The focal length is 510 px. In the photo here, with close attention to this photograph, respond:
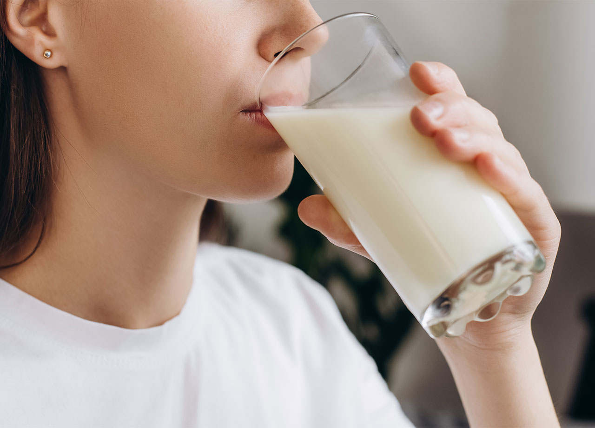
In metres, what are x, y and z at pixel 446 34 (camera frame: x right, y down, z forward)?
(0.74, -0.89, 2.55)

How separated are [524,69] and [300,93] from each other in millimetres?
2338

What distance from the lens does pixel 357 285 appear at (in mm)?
2201

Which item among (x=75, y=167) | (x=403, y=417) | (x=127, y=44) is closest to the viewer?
(x=127, y=44)

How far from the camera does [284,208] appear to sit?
6.68 feet

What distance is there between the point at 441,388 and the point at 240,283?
5.95ft

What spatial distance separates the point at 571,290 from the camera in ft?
7.55

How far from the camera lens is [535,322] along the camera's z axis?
2328 millimetres

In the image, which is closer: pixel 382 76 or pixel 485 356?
pixel 382 76

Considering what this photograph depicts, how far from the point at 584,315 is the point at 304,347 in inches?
63.4

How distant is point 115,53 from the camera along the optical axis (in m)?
0.71

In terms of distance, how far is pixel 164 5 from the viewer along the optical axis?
2.22 ft

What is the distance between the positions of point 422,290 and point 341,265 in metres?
1.64

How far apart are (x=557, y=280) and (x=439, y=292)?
80.3 inches

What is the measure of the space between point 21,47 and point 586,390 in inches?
94.6

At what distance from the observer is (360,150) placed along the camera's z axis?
573mm

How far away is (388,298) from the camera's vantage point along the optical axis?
7.89 ft

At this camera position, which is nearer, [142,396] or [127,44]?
[127,44]

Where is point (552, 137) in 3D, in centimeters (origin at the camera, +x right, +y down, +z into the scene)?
(128, -38, 257)

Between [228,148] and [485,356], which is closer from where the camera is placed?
[228,148]

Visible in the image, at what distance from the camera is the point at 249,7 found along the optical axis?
692mm

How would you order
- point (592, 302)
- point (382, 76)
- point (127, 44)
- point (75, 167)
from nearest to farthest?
point (382, 76) → point (127, 44) → point (75, 167) → point (592, 302)

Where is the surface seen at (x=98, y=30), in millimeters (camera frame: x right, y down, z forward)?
(-276, -253, 707)
